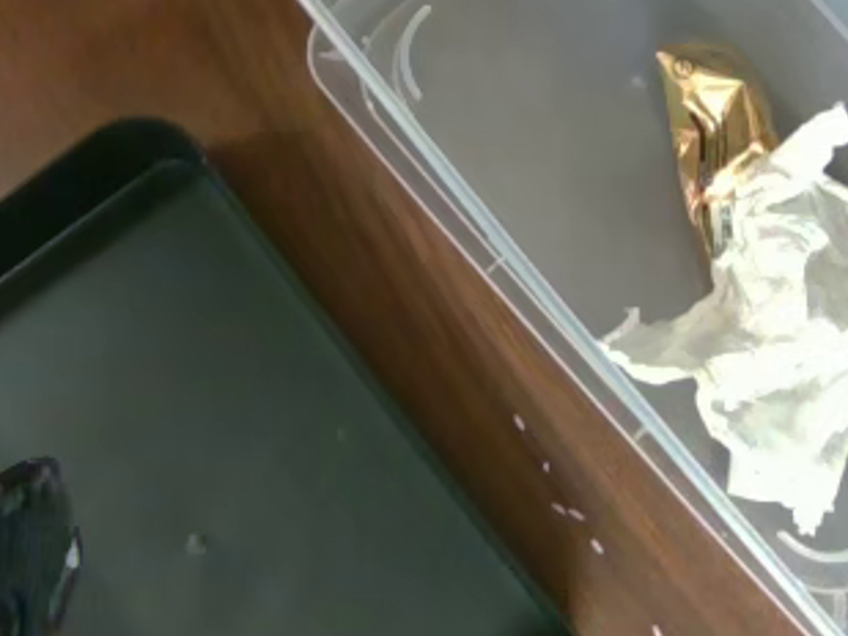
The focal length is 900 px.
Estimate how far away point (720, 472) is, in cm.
33.7
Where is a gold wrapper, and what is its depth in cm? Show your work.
Position in the image: (717, 108)
Edge pixels: (675, 154), (774, 134)
Size in the image = √((774 − 675)² + (154 − 134)²) = 101 px
Real size ≈ 3.8 cm
Distance from the camera = focal length × real size ÷ size in the image = 900 × 3.8 ÷ 101 = 33.9 cm
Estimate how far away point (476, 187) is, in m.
0.351
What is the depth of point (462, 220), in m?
0.351
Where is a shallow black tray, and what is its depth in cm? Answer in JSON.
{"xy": [102, 335], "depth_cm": 33.6}
